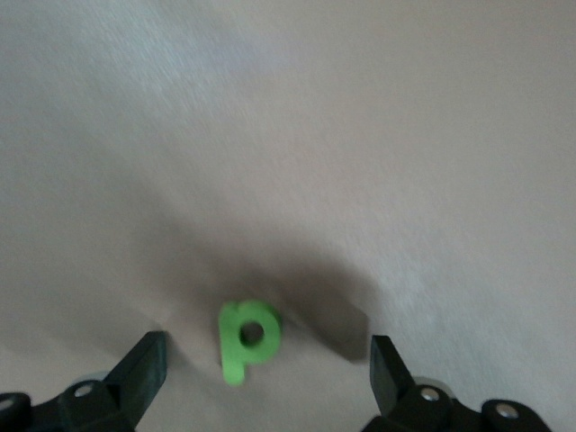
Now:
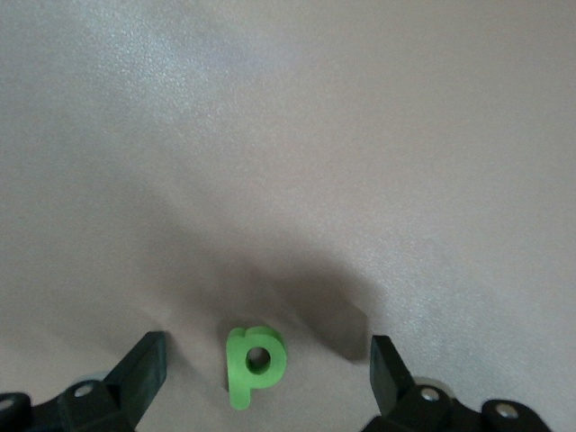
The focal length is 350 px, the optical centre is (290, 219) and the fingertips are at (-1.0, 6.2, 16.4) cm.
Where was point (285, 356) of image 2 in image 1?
[278, 332]
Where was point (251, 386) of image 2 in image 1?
[245, 361]
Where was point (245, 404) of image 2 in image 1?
[239, 378]
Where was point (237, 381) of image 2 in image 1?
[230, 355]
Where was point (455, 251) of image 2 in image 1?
[453, 246]
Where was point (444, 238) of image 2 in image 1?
[441, 234]
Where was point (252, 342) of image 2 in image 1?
[245, 315]
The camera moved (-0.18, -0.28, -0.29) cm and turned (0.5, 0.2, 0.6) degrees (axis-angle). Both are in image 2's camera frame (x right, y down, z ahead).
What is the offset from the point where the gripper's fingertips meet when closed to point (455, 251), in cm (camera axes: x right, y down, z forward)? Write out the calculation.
Match in image 1: (453, 246)
Lens distortion: small
Without the rotation = (453, 246) rotated by (-0.5, -0.2, -0.6) degrees = (452, 247)
Disparity in y = 247 - 251 = -4 px, too small to triangulate
Depth by eye ≈ 15.5 cm
Right of the camera = (x - centre x) · depth / focal length = (455 - 290) · 15.5 / 350 = 7.3 cm
Down from the camera = (y - centre y) · depth / focal length = (251 - 219) · 15.5 / 350 = 1.4 cm
Offset = (right, down, depth) - fingertips = (7.3, 1.4, 15.5) - (-1.0, 6.2, 16.4) = (8.3, -4.8, -0.9) cm
Between the fingers? no
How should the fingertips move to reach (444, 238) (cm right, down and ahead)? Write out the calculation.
Match in image 1: (441, 234)
Lens distortion: small
Without the rotation = (441, 234) rotated by (-0.5, -0.2, -0.6) degrees = (440, 235)
Disparity in x = 440 - 444 = -4 px, too small to triangulate
Depth by eye ≈ 15.4 cm
Right of the camera = (x - centre x) · depth / focal length = (444 - 290) · 15.4 / 350 = 6.8 cm
Down from the camera = (y - centre y) · depth / focal length = (238 - 219) · 15.4 / 350 = 0.8 cm
Offset = (right, down, depth) - fingertips = (6.8, 0.8, 15.4) - (-1.0, 6.2, 16.4) = (7.8, -5.4, -1.0) cm
Between the fingers? no
